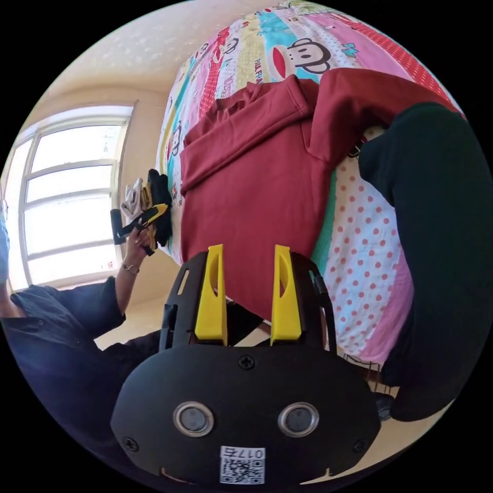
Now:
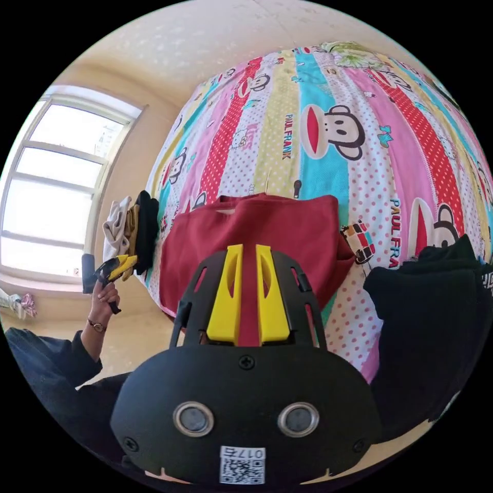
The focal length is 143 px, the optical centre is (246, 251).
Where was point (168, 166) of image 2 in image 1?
[169, 142]
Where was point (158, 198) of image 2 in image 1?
[166, 173]
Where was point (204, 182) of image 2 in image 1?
hidden
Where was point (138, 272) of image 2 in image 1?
[162, 244]
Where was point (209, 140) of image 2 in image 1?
[197, 105]
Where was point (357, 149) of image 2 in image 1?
[324, 64]
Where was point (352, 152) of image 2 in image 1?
[319, 68]
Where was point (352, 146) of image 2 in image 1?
[319, 63]
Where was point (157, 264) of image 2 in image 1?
[176, 230]
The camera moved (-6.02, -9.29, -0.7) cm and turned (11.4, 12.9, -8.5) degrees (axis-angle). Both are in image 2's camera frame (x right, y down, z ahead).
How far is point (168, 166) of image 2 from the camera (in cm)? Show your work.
Same point in image 1: (169, 142)
Lens distortion: too large to triangulate
Depth ≈ 54.3 cm
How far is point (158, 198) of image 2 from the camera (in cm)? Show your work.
Same point in image 1: (166, 173)
Lens distortion: too large to triangulate
Depth ≈ 55.4 cm
